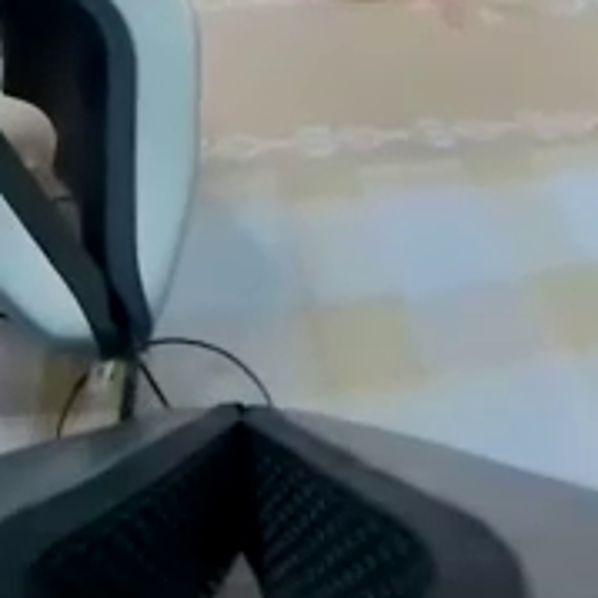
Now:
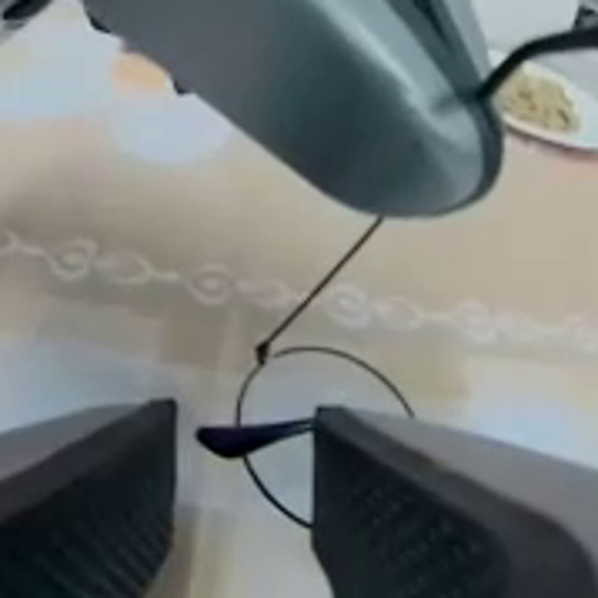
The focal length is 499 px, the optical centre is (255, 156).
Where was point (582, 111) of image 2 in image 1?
out of view
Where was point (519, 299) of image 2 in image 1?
[251, 123]
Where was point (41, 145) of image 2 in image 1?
out of view
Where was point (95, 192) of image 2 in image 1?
out of view
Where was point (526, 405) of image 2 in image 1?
[221, 209]
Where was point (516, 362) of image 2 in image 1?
[224, 175]
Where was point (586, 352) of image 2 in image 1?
[315, 156]
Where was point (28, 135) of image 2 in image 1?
out of view
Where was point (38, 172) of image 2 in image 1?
out of view
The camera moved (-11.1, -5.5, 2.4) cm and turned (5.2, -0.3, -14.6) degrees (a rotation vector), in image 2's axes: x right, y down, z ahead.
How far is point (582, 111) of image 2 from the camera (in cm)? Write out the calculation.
In image 1: out of view, so can't triangulate
Depth ≈ 35.6 cm
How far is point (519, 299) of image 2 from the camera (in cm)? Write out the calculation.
In image 1: (251, 123)
Lens distortion: too large to triangulate
Depth ≈ 19.4 cm
